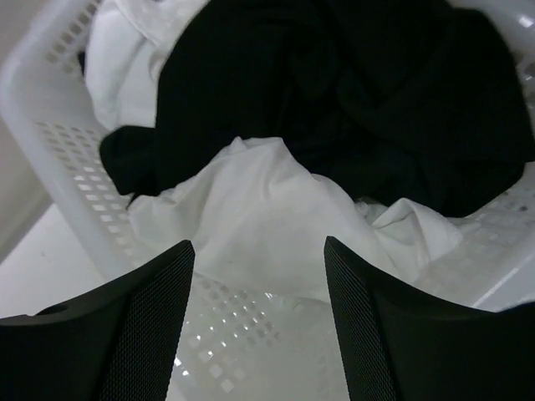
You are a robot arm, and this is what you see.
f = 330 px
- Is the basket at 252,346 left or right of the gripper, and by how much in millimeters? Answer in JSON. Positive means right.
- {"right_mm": -7}
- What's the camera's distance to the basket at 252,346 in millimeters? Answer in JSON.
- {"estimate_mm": 225}
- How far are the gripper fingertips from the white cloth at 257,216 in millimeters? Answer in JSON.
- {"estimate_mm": 40}
